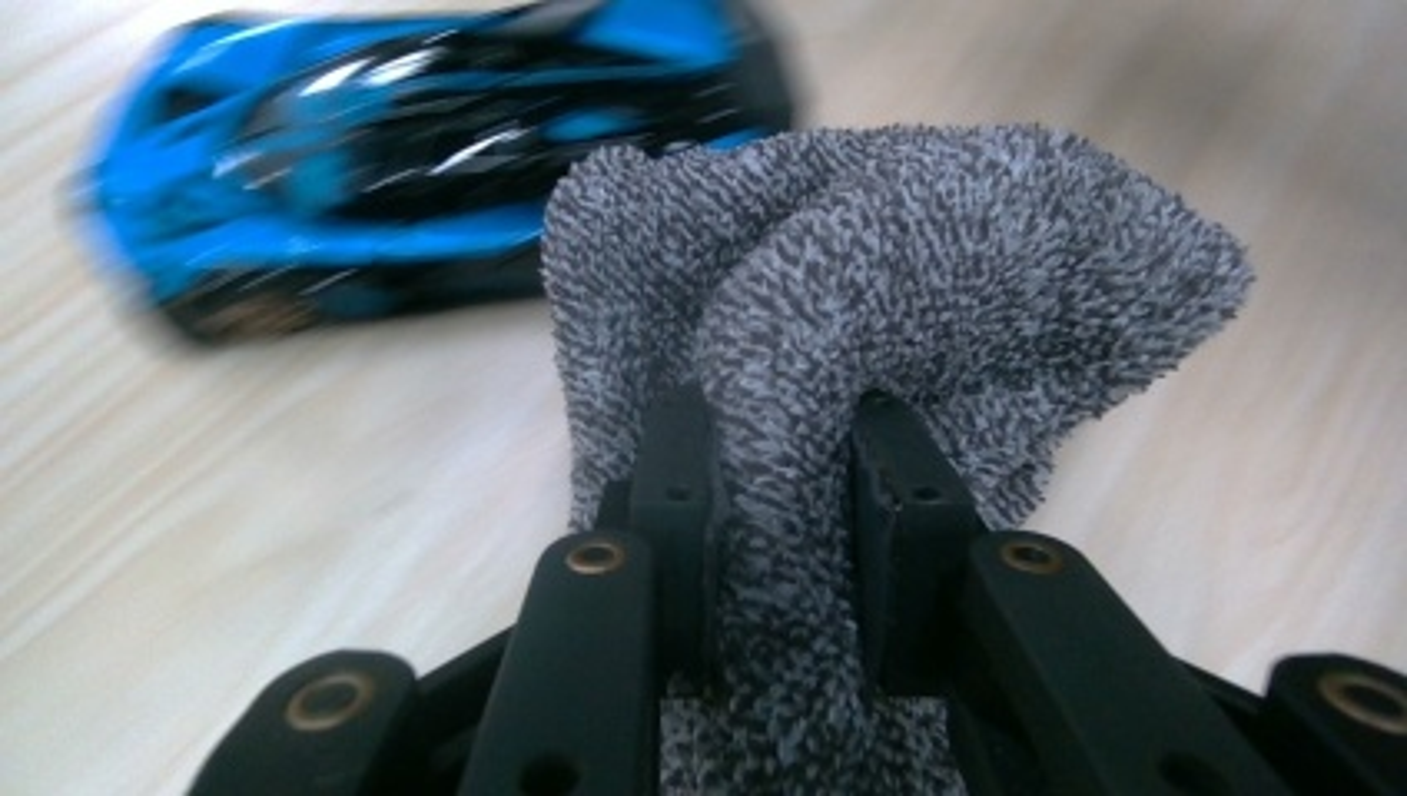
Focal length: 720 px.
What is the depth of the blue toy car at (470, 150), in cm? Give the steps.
Real span ≈ 14.5 cm
Opposite edges: (88, 193), (791, 115)
Span in pixels = sqrt((791 - 88)^2 + (193 - 115)^2) = 707 px
Distance from the camera = focal length * real span / span in pixels = 720 * 14.5 / 707 = 14.8 cm
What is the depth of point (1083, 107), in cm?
21.2
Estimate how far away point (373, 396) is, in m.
0.159
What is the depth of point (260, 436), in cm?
15.3
